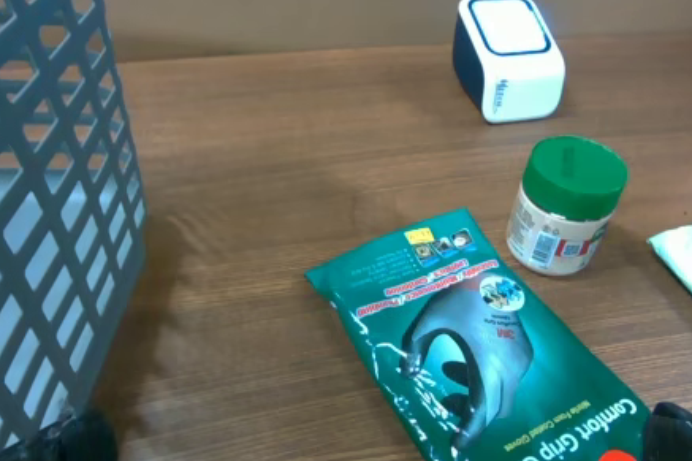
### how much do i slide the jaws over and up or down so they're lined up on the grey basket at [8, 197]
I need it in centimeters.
14.1 centimetres left / 0.6 centimetres up

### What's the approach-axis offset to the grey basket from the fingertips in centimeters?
~11.1 centimetres

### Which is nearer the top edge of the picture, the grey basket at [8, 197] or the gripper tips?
the grey basket at [8, 197]

